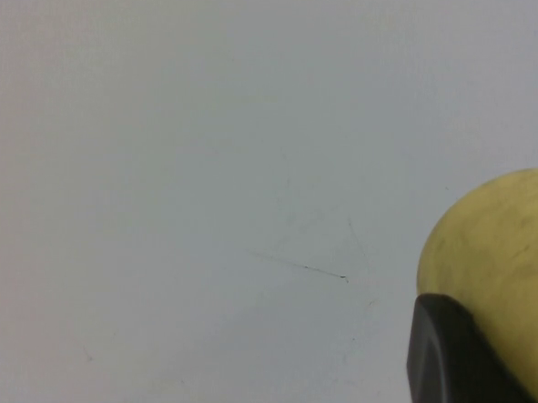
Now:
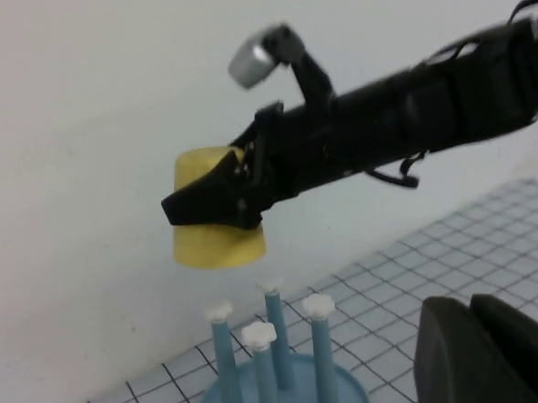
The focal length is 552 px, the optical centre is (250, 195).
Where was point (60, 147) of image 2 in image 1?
[81, 357]
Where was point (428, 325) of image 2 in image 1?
on the gripper
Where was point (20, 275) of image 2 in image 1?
out of view
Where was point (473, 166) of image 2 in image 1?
out of view
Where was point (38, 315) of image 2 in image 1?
out of view
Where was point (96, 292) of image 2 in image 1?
out of view
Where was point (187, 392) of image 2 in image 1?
out of view
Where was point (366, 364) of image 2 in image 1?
out of view
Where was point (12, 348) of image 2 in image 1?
out of view
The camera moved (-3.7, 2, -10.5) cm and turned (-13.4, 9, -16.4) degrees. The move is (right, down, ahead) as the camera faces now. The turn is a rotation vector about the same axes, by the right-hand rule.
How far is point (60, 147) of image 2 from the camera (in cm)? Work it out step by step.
In image 1: (81, 357)
Lens distortion: small
Without the rotation = (81, 357) rotated by (13.4, -9, 16.4) degrees = (-35, 163)
Shift in x = -35 − 60 = -95 px
Pixels from centre = -35 − 250 = -285 px
Depth = (focal length × move right − pixels from centre × move ahead) / shift = (552 × (-3.7) − (-285) × (-10.5)) / (-95) = (-2042.4 − 2992.5) / (-95) = -5034.9 / (-95) = 53.0 cm
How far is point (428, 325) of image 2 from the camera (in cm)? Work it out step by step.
In image 1: it moves with the camera, so can't triangulate
Depth ≈ 11.0 cm
